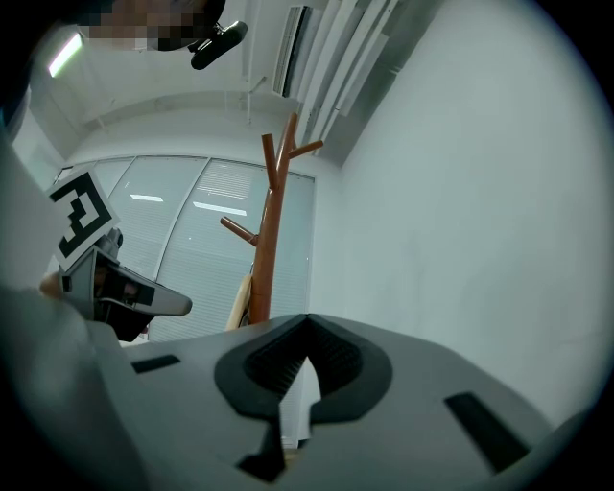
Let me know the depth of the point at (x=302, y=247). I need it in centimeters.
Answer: 101.3 cm
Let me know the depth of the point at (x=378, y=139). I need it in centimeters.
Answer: 82.6 cm
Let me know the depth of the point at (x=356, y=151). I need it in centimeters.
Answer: 112.2 cm
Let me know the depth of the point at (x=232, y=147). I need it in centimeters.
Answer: 115.4 cm
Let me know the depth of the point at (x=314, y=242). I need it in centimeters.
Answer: 104.1 cm
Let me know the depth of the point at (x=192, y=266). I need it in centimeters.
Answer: 77.5 cm
